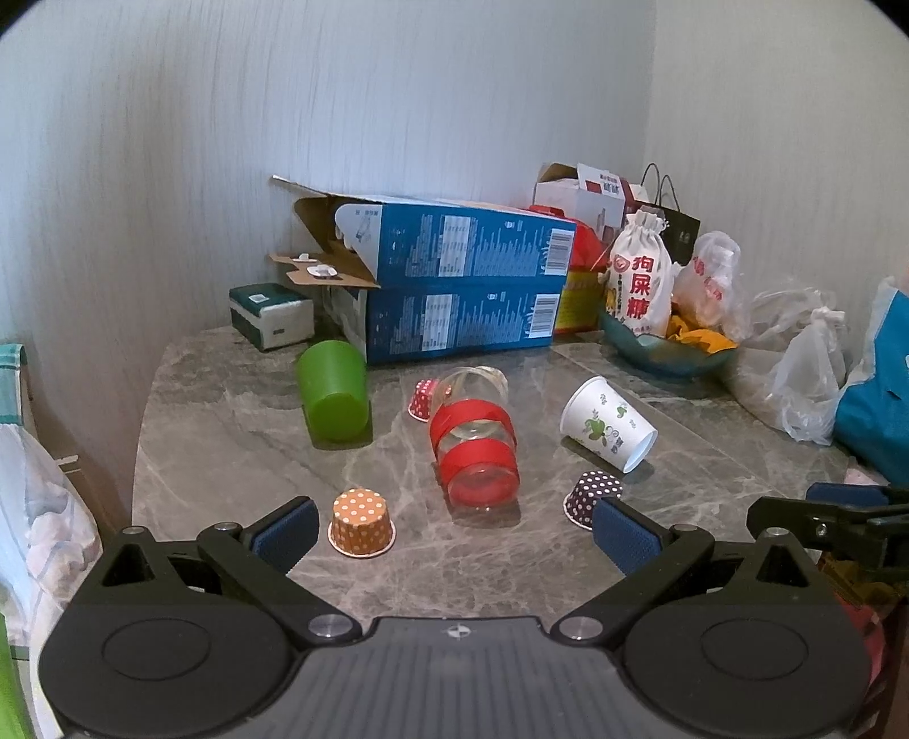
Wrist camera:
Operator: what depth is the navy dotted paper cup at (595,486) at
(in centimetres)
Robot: Around 31.3 cm.
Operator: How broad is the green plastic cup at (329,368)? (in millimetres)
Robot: 60 mm wide.
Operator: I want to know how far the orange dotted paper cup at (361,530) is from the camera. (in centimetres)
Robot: It's about 26.1 cm away.
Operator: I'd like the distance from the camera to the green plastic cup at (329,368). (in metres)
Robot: I'd estimate 0.375 m.
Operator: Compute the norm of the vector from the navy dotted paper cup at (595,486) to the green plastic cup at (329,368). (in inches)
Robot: Somewhere around 9.9 in.
